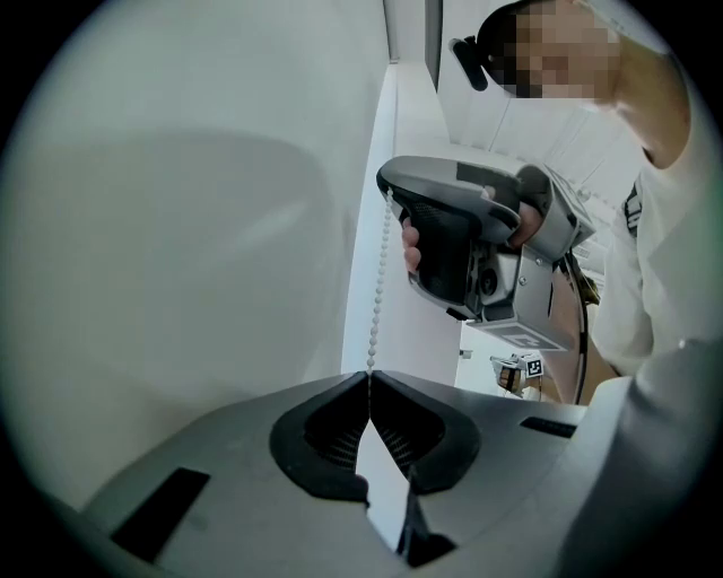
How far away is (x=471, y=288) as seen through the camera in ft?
0.372

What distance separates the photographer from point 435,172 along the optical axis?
0.300ft

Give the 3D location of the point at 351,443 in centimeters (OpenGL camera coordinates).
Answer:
(-0.6, -9.1, -7.9)

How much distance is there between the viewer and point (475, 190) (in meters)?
0.082

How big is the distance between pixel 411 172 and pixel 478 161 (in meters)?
1.696

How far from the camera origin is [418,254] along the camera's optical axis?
0.124 metres

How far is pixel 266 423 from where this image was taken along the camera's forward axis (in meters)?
0.051

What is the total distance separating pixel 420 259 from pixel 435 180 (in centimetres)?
5.7

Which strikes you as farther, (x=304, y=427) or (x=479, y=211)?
(x=479, y=211)

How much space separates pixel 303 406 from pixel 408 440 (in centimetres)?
5.7

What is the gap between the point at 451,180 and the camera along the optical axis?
87mm

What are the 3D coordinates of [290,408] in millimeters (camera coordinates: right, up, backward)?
(-32, -54, -64)

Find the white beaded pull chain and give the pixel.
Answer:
(380,283)

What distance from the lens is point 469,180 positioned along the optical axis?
0.274 feet

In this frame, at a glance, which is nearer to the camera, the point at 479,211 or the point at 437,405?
the point at 437,405

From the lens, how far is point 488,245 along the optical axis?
106 millimetres

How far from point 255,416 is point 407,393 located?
0.233 feet
